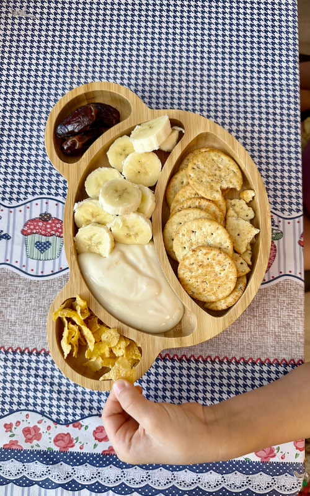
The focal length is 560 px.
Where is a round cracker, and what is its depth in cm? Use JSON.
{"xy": [207, 274], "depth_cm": 44.4}
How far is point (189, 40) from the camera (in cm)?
50.8
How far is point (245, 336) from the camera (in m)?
0.483
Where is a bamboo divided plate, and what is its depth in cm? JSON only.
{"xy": [95, 159], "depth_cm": 46.9}
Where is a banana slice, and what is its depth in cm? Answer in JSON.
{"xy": [131, 229], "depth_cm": 44.4}
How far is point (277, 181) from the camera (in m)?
0.491
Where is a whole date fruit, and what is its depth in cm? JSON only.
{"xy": [88, 119], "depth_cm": 45.7}
